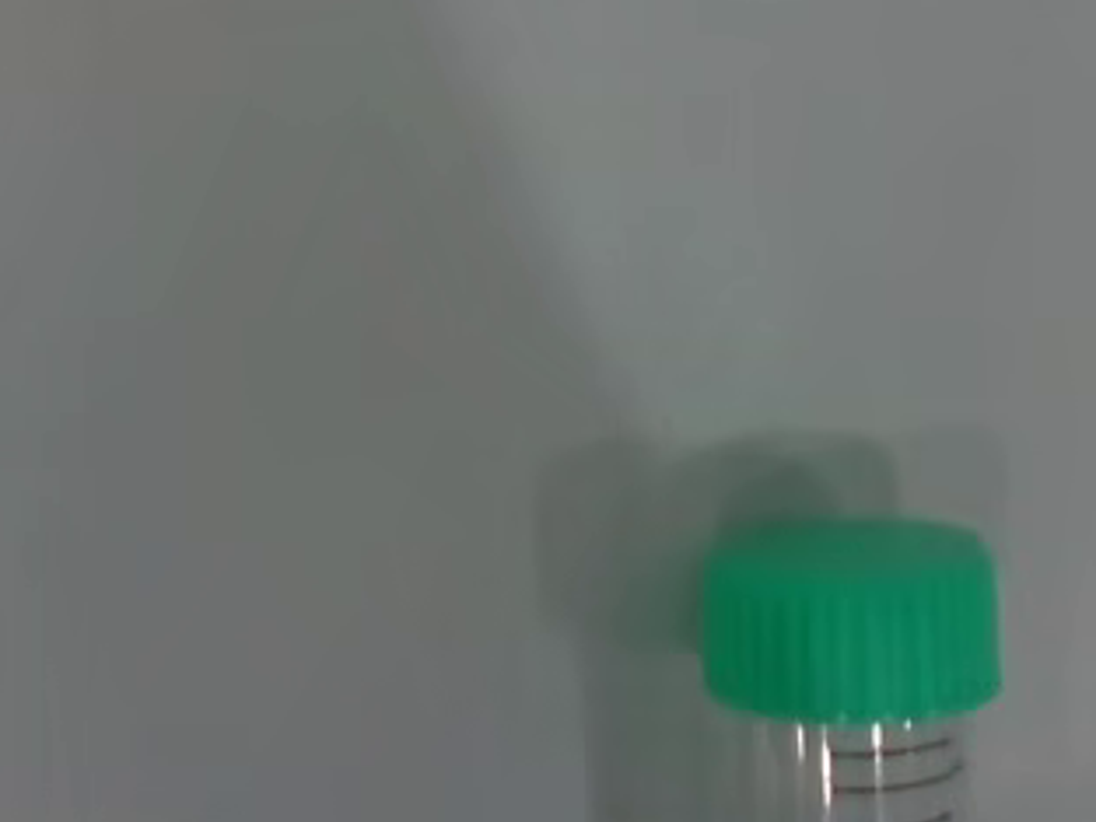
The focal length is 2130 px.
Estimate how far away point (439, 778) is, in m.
0.15
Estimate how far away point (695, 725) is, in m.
0.16
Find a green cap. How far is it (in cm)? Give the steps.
Pixel: (838, 624)
Edge pixels: (702, 620), (996, 620)
Apparent span = 996 − 702 = 294 px
Physical span ≈ 1.9 cm
Depth = focal length × physical span / apparent span = 2130 × 1.9 / 294 = 13.8 cm
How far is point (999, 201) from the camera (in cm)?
15.5
